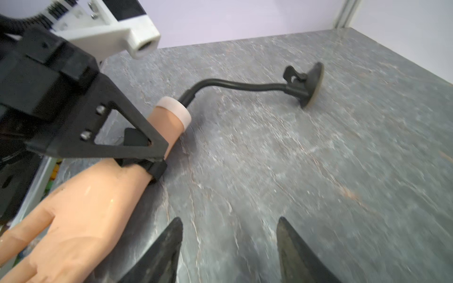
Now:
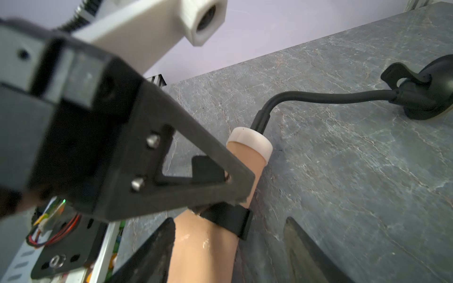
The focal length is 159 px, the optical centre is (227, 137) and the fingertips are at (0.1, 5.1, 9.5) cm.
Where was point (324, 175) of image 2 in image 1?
[244, 142]
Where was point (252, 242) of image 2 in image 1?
[179, 190]
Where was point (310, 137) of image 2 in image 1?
[240, 114]
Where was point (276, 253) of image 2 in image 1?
[197, 197]
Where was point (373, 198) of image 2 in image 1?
[272, 158]
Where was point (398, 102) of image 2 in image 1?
[288, 92]
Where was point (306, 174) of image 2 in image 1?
[231, 141]
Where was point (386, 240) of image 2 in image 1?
[273, 183]
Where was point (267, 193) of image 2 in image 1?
[198, 154]
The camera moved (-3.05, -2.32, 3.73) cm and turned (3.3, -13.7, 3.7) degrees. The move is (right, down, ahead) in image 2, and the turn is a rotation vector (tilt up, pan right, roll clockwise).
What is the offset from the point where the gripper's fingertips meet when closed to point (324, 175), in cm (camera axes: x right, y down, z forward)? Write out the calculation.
Match in image 1: (244, 142)
Lens distortion: small
With the camera's turn undone = (244, 142) rotated by (-3.3, 13.7, -3.7) degrees = (285, 149)
Disparity in x = 285 - 324 = -39 px
Pixels from centre = 285 - 227 = 58 px
Depth = (focal length × move right - pixels from centre × move ahead) / disparity = (159 × (-3.05) - 58 × 3.73) / (-39) = (-484.95 - 216.34) / (-39) = -701.29 / (-39) = 18.0 cm
Right of the camera ≈ 11.0 cm
Down from the camera ≈ 4.0 cm
Offset = (right, down, depth) - fingertips = (11.0, 4.0, 18.0) - (0.1, 5.1, 9.5) = (10.9, -1.1, 8.5) cm
Would the fingertips close on that exact spot? no
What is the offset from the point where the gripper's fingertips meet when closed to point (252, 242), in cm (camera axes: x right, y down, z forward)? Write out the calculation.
Match in image 1: (179, 190)
Lens distortion: small
With the camera's turn undone = (179, 190) rotated by (-3.3, 13.7, -3.7) degrees = (221, 200)
Disparity in y = 200 - 242 = -42 px
Pixels from centre = 200 - 137 = 63 px
Depth = (focal length × move down - pixels from centre × move ahead) / disparity = (159 × (-2.32) - 63 × 3.73) / (-42) = (-368.88 - 234.99) / (-42) = -603.87 / (-42) = 14.4 cm
Right of the camera ≈ 2.3 cm
Down from the camera ≈ 8.9 cm
Offset = (right, down, depth) - fingertips = (2.3, 8.9, 14.4) - (0.1, 5.1, 9.5) = (2.2, 3.8, 4.9) cm
Would the fingertips close on that exact spot? no
